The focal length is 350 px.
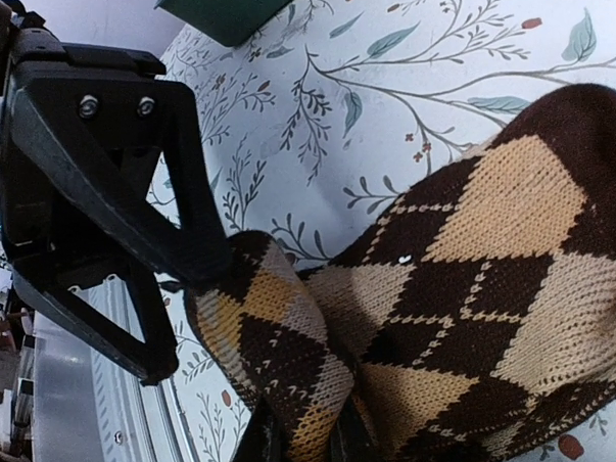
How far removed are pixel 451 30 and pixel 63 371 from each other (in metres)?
0.49

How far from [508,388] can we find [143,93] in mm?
131

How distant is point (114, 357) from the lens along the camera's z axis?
9.8 cm

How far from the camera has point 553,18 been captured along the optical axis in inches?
3.85

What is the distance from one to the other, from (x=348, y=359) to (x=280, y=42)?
227 millimetres

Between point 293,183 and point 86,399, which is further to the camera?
point 86,399

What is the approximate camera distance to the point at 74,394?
0.935 feet

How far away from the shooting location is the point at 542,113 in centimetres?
7.4

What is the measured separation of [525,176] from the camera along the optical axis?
0.243 ft

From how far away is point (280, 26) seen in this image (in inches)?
9.59

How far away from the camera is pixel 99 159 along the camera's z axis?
7.6 cm

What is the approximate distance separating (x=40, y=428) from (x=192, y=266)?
0.58 m

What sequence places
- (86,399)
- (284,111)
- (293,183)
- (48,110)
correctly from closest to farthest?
1. (48,110)
2. (293,183)
3. (284,111)
4. (86,399)

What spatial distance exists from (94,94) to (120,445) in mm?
232

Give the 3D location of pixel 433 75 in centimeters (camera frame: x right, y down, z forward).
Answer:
(5.3, -6.5, 13.0)

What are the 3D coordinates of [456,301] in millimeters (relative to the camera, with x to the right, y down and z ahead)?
(38, 18, 82)

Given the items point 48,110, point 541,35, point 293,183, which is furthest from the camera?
point 293,183

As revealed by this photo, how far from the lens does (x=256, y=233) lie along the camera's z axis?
4.01 inches

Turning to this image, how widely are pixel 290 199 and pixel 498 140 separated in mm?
99

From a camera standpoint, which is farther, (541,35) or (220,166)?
(220,166)

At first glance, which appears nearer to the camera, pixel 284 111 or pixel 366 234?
pixel 366 234

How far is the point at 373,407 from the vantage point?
0.296ft

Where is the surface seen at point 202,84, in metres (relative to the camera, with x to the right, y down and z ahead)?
(-0.101, -0.141, 0.305)
